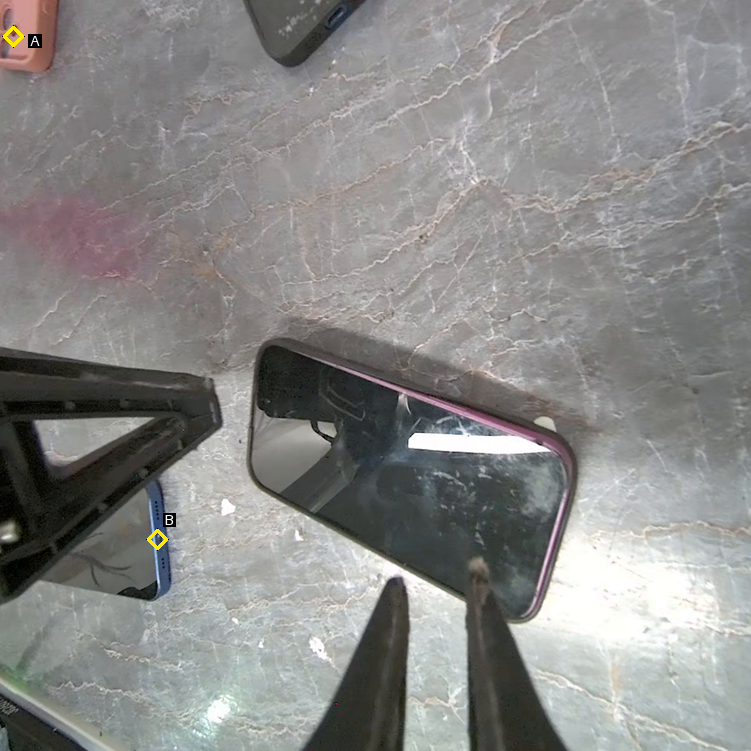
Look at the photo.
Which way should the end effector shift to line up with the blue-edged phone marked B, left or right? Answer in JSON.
{"answer": "left"}
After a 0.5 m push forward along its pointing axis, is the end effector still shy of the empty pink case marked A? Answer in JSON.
{"answer": false}
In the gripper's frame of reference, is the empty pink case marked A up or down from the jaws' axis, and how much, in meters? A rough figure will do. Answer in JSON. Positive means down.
{"down_m": -0.14}
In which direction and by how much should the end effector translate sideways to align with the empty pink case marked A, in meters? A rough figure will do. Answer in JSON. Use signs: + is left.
{"left_m": 0.29}
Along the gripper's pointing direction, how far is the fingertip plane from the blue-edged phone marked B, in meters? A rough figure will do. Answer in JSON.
{"answer_m": 0.12}
